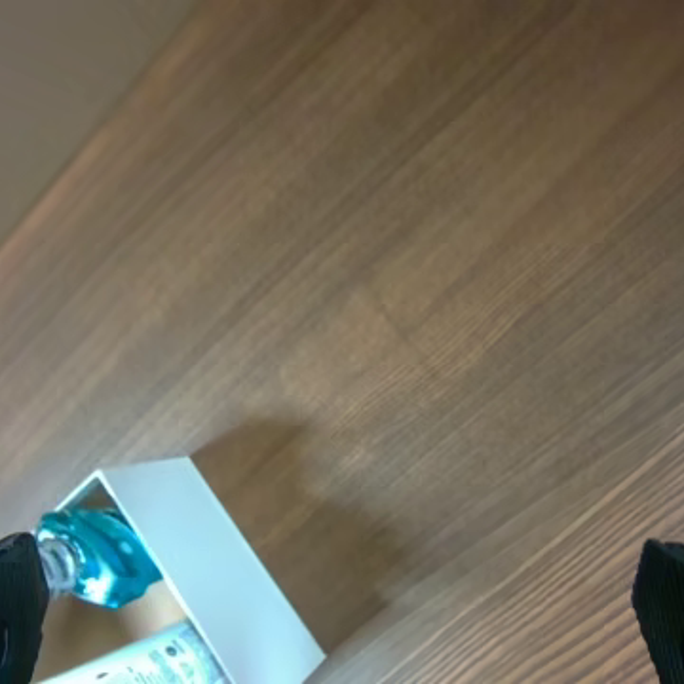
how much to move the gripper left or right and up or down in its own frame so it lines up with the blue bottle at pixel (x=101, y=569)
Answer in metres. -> 0.149 m to the left; 0.198 m down
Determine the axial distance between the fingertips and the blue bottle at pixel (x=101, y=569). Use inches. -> 7.7 in
